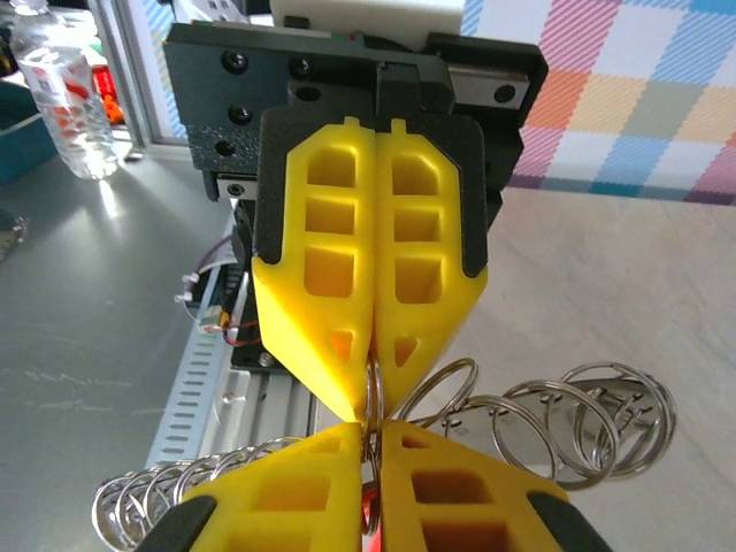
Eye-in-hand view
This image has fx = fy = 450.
Query: Which is the more faraway one, the point at [593, 128] or the point at [702, 368]? Format: JSON
Result: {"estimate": "point at [593, 128]"}
Query: How far is the point at [96, 117] from me, looking through this camera, in centimeters? Format: JSON
Result: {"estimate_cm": 57.8}
Query: Estimate how far from the lens the point at [698, 125] is. In centimeters, please. Format: JSON
Result: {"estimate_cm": 68.9}
Query: I need to know which is nearer the camera, the point at [491, 257] or the point at [144, 457]. Format: JSON
Result: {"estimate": "point at [144, 457]"}
Query: Work out how far the point at [382, 436] is from the camera's viewpoint. In centimeters, please. Format: JSON
Result: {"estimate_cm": 8.3}
Query: Calculate the distance from the point at [593, 128] to the point at [698, 125]. In centimeters, please. Format: JSON
Result: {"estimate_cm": 16.1}
